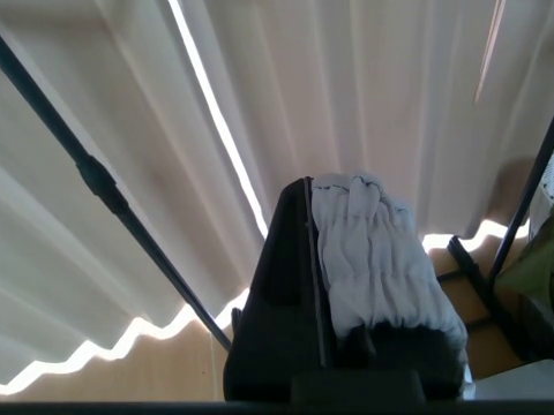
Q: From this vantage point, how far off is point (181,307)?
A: 122 cm
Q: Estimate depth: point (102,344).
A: 121 cm
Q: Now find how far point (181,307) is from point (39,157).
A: 69 cm
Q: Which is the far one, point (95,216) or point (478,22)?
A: point (95,216)
